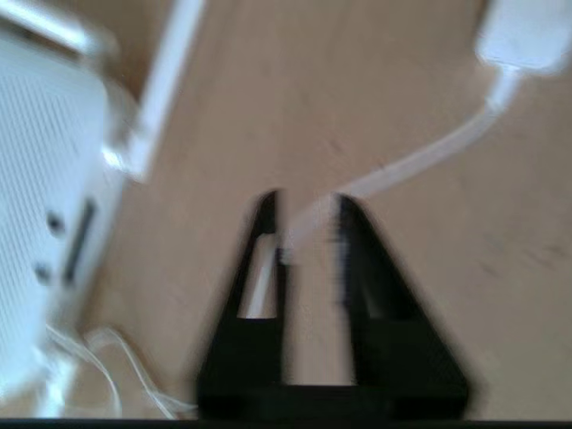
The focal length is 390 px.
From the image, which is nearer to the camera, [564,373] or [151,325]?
[564,373]

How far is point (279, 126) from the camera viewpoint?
233 millimetres

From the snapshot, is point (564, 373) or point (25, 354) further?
point (25, 354)

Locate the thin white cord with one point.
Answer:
[417,161]

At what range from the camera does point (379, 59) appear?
8.46 inches

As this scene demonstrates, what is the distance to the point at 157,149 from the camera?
256 millimetres

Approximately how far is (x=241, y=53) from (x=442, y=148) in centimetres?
13.5

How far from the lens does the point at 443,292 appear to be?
199mm

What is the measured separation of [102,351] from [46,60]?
193 millimetres

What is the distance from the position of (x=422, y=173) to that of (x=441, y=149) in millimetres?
15

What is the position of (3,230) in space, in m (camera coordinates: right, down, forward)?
(-0.178, 0.010, 0.237)

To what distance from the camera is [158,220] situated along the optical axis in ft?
0.84

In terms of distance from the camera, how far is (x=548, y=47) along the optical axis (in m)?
0.15

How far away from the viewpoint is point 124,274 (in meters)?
0.26

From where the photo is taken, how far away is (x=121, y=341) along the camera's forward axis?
259mm

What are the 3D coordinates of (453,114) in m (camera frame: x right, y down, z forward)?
(0.086, -0.052, 0.201)

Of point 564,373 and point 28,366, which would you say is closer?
point 564,373

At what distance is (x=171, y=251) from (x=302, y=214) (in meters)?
0.09
